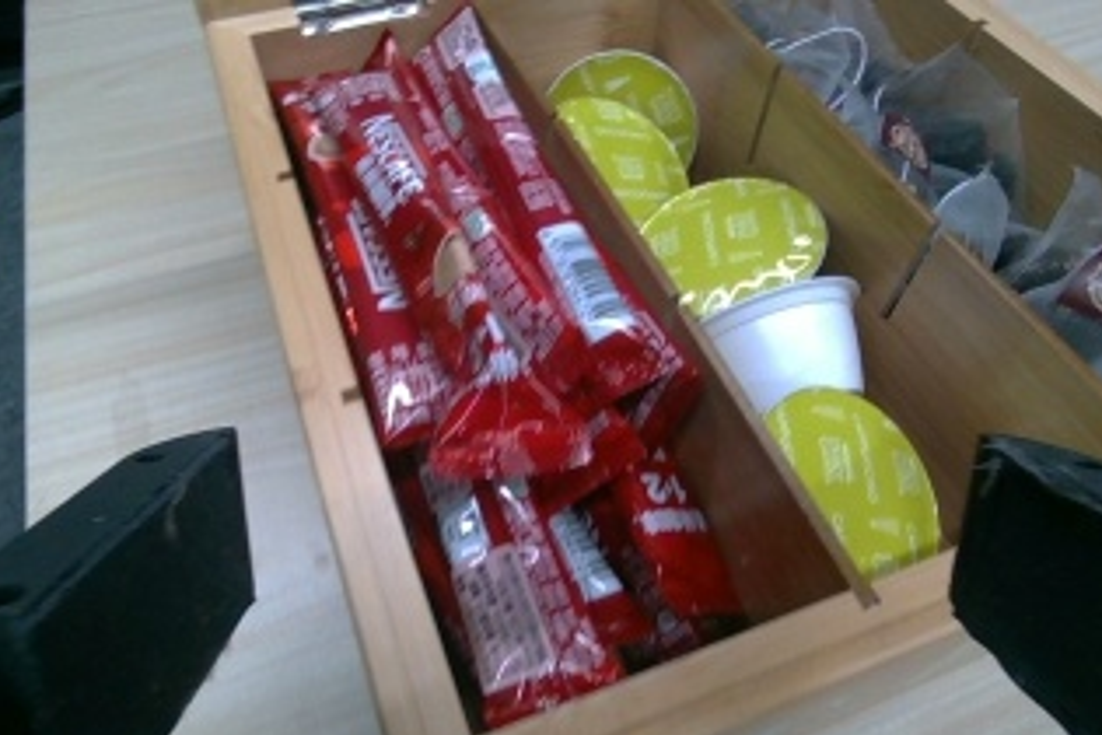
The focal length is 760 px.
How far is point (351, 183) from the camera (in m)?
0.188
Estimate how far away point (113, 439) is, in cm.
22.7
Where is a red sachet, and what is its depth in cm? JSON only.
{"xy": [544, 659], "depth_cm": 14.1}
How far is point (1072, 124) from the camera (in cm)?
20.6
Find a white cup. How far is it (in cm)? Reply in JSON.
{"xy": [781, 334], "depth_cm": 18.4}
